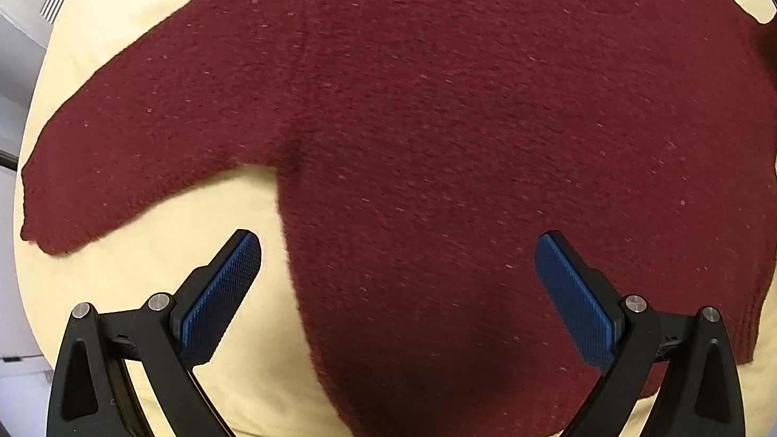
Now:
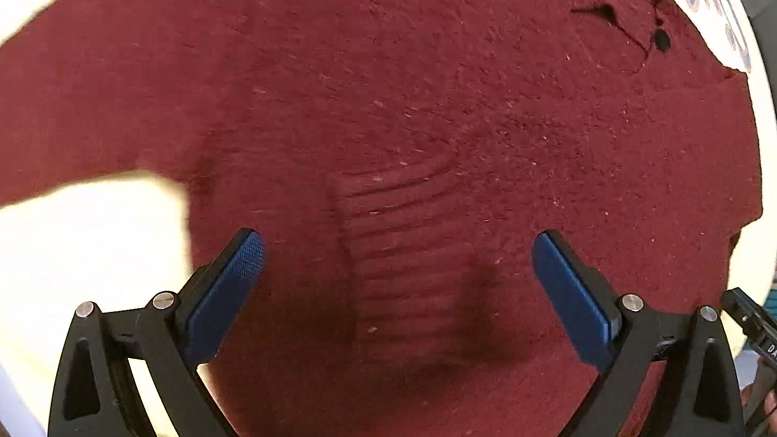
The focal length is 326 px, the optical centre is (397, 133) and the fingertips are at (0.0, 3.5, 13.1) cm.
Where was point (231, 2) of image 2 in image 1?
[286, 24]
